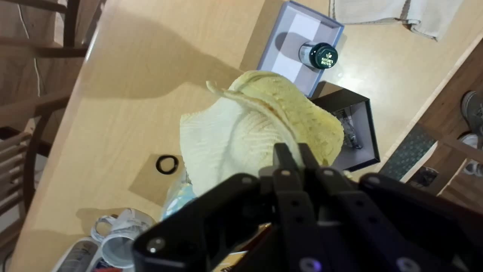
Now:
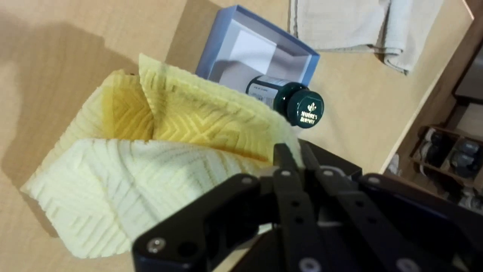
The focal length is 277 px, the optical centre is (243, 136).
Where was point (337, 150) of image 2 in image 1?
[370, 97]
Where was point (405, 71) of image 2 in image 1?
[434, 37]
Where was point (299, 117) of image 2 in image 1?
[320, 61]
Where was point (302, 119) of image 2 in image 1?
[322, 62]
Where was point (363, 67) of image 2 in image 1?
[392, 35]
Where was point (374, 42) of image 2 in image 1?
[398, 16]
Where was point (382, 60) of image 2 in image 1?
[410, 29]
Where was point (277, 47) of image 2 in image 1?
[321, 22]
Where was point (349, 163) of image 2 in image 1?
[362, 96]
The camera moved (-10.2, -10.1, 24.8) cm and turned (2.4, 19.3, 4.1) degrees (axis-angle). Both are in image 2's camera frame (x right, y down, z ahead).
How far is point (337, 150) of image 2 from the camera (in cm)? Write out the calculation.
In image 1: (370, 97)
Lens distortion: small
Without the rotation = (370, 97) rotated by (-2.4, -19.3, -4.1) degrees = (266, 107)
Parallax in x = 266 - 337 = -71 px
Pixels from centre = 266 - 243 = 23 px
Depth = (focal length * move right - pixels from centre * move ahead) / parallax = (277 * (-10.2) - 23 * 24.8) / (-71) = (-2825.4 - 570.4) / (-71) = -3395.8 / (-71) = 47.8 cm
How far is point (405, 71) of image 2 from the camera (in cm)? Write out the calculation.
In image 1: (434, 37)
Lens distortion: small
Without the rotation = (434, 37) rotated by (-2.4, -19.3, -4.1) degrees = (312, 55)
Parallax in x = 312 - 405 = -93 px
Pixels from centre = 312 - 243 = 69 px
Depth = (focal length * move right - pixels from centre * move ahead) / parallax = (277 * (-10.2) - 69 * 24.8) / (-93) = (-2825.4 - 1711.2) / (-93) = -4536.6 / (-93) = 48.8 cm
